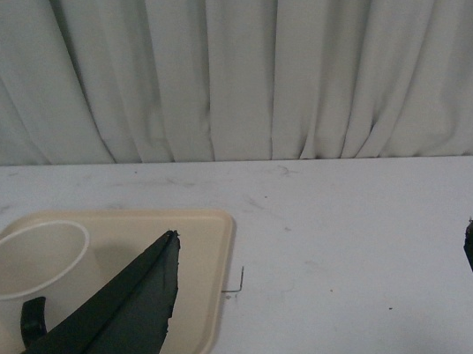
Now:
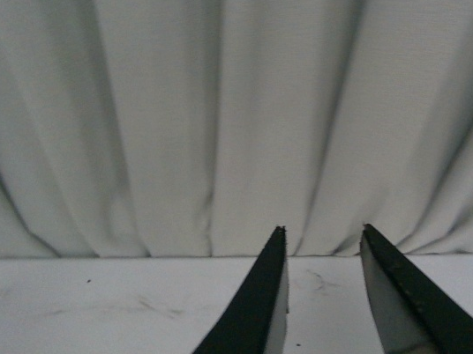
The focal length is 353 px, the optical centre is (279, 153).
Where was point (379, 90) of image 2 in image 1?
[292, 21]
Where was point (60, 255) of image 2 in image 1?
[116, 161]
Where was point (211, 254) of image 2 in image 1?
[213, 157]
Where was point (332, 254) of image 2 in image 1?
[296, 158]
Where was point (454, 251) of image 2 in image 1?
[387, 155]
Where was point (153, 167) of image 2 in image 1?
[174, 81]
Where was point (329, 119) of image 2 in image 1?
[273, 46]
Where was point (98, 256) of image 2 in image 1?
[141, 161]
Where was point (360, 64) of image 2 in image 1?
[280, 8]
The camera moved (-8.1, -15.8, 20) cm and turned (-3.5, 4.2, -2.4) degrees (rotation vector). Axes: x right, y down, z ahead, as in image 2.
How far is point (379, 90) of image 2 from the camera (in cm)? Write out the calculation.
In image 1: (292, 21)
Lens distortion: small
With the camera's turn undone = (292, 21) rotated by (3.5, -4.2, 2.4) degrees = (272, -4)
Shift in x = 272 - 379 = -107 px
Pixels from centre = 272 - 279 = -7 px
Depth = (focal length × move right - pixels from centre × move ahead) / shift = (353 × (-8.1) - (-7) × 20) / (-107) = (-2859.3 - (-140)) / (-107) = -2719.3 / (-107) = 25.4 cm
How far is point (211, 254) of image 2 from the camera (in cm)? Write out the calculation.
In image 1: (213, 157)
Lens distortion: small
With the camera's turn undone = (213, 157) rotated by (3.5, -4.2, 2.4) degrees = (186, 132)
Shift in y = 132 - 254 = -122 px
Pixels from centre = 132 - 153 = -21 px
Depth = (focal length × move down - pixels from centre × move ahead) / shift = (353 × (-15.8) - (-21) × 20) / (-122) = (-5577.4 - (-420)) / (-122) = -5157.4 / (-122) = 42.3 cm
